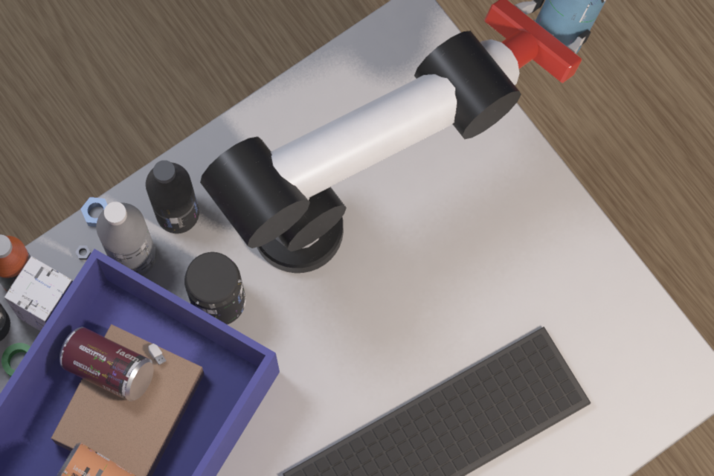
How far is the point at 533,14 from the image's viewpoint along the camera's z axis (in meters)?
3.97

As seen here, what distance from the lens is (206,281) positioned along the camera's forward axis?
2.88 m

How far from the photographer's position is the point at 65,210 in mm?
3865

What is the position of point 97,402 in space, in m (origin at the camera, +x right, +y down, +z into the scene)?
(-0.369, 0.234, 2.925)

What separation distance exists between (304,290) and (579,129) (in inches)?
41.42

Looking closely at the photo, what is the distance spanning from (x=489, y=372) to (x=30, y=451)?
66.8cm

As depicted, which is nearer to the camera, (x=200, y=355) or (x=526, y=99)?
(x=200, y=355)

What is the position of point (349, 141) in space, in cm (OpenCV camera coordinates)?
(-1.0, -12.9, 275.1)

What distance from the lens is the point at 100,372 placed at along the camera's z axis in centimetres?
288.7

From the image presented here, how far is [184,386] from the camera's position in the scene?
2.93 metres

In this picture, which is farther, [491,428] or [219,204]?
[491,428]

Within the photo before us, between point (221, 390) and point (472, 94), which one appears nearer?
point (472, 94)

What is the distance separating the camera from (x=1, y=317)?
2940mm

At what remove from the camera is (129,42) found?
3.96 m

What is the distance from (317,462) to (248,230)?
403 millimetres

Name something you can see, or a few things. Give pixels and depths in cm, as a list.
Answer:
- bottle [126,236]: 286.5 cm
- box [135,421]: 291.7 cm

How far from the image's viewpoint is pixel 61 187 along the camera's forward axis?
387.8cm

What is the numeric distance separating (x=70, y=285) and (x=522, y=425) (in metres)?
0.67
